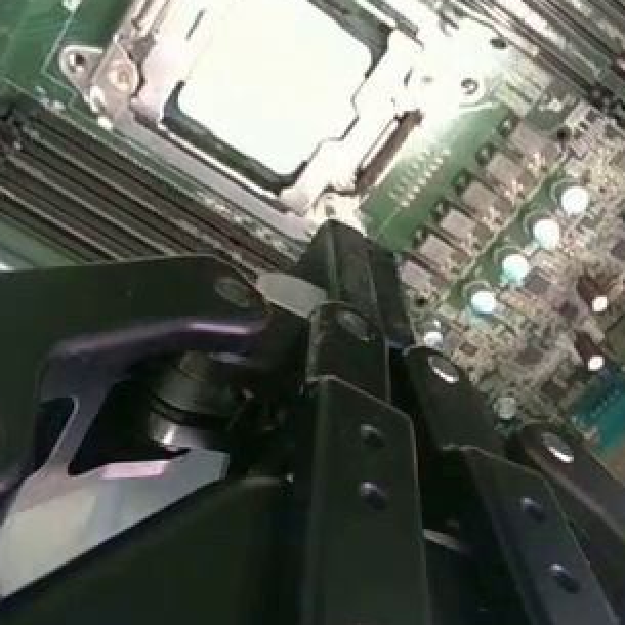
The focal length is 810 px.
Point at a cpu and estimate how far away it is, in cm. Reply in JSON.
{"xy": [263, 72], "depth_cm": 22.2}
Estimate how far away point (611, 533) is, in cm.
10.3
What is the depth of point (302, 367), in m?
0.112
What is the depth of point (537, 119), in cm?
23.8
